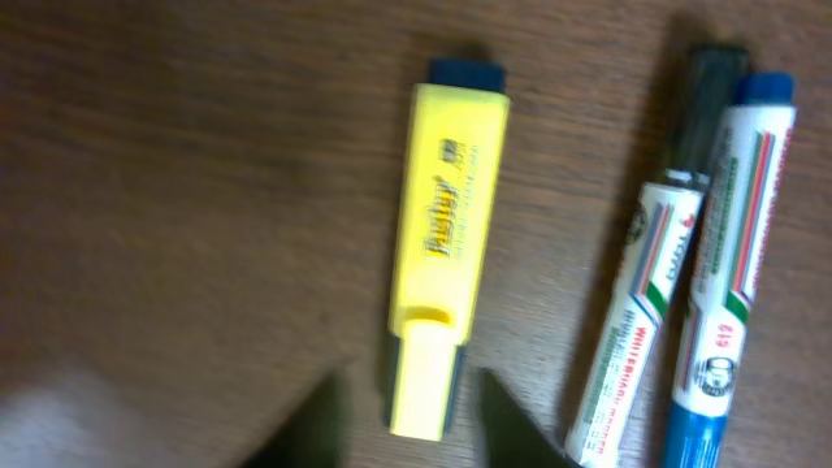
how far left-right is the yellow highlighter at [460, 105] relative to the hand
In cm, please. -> right 1.3 cm
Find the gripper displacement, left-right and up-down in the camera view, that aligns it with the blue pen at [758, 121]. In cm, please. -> right 9.3 cm; up 5.2 cm
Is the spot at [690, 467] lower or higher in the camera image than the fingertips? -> lower
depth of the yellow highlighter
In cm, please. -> 11.6 cm
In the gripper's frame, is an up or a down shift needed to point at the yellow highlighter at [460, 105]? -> up
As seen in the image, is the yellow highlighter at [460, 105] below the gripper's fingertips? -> no
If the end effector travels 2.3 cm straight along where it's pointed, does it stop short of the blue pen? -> yes
